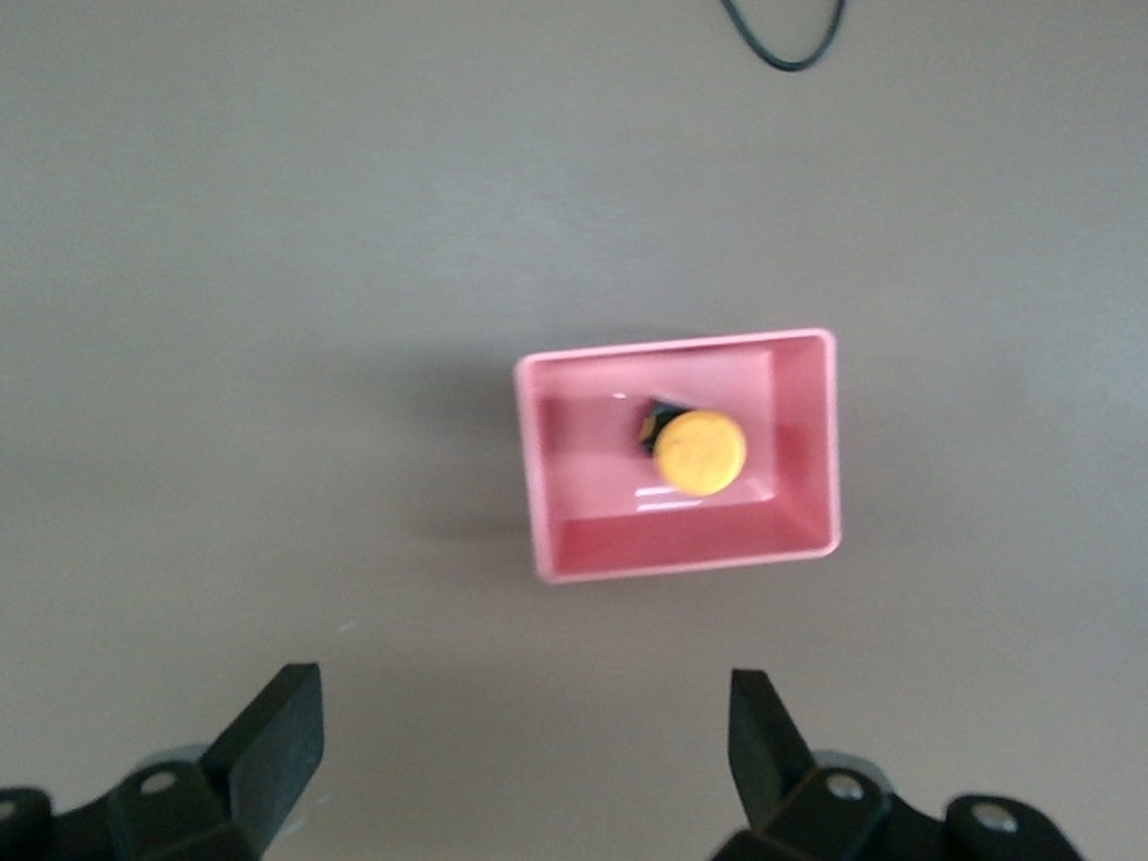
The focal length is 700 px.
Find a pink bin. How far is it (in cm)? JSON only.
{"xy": [607, 519], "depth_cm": 39.3}
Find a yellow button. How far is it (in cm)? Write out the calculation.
Position in the image: (700, 449)
Endpoints: (669, 482), (731, 420)
Size in the image = √((731 − 669)² + (482 − 420)²) = 88 px
Real size ≈ 3.9 cm
Distance = focal length × real size / size in the image = 700 × 3.9 / 88 = 31.0 cm
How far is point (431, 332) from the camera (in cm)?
38.0
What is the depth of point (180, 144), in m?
0.36
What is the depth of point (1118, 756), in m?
0.43
